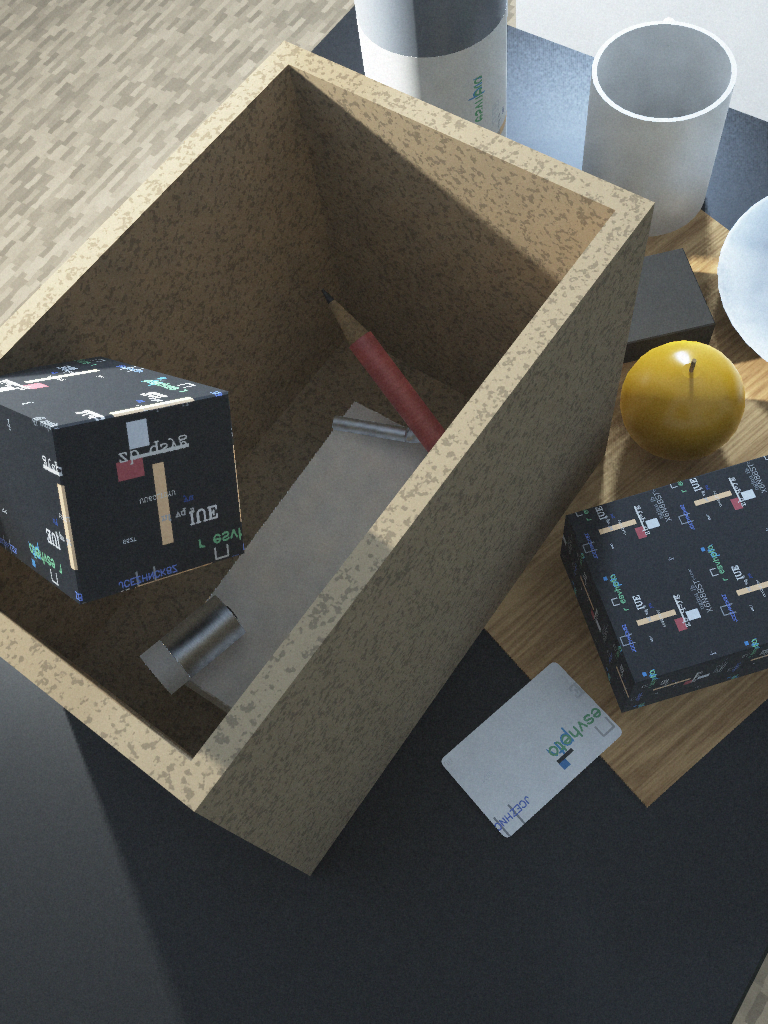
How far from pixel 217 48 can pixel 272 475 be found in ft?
5.38

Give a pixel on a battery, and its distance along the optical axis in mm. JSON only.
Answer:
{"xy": [193, 644], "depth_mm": 507}

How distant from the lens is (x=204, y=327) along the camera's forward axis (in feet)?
1.72

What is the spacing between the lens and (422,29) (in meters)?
0.54

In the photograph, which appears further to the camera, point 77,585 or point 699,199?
point 699,199

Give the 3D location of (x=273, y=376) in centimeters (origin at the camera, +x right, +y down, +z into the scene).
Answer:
(-6.8, -8.3, 61.0)

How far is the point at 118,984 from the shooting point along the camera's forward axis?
512 millimetres

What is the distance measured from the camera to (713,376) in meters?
0.55

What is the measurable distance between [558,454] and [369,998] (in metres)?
0.29

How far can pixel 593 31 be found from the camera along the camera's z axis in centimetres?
104.1

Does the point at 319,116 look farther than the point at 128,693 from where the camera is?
No

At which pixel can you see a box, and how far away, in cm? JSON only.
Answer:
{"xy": [115, 475], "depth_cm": 34.6}

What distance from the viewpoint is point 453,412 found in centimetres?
63.1

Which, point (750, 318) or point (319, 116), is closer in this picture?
point (319, 116)

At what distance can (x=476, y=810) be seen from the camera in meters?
0.53

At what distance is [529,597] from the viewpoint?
576 millimetres

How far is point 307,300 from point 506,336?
0.13 meters

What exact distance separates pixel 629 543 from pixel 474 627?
0.315ft

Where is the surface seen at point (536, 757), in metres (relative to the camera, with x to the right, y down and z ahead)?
(0.083, 0.133, 0.536)
